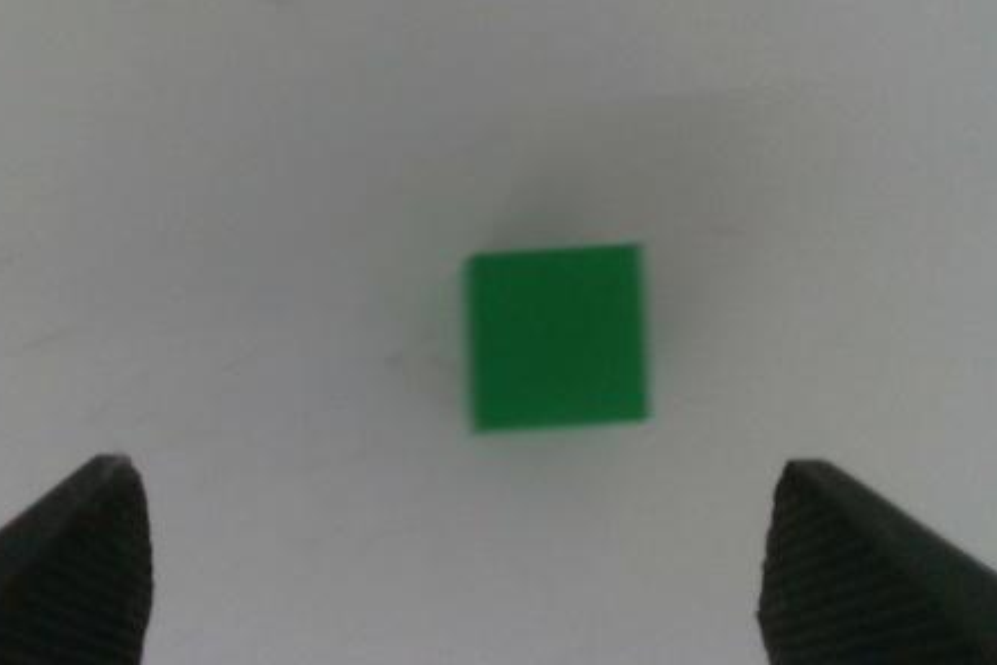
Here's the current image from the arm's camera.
Question: Am I, at my fingertips, closer than 10 cm to the green cube?
Answer: no

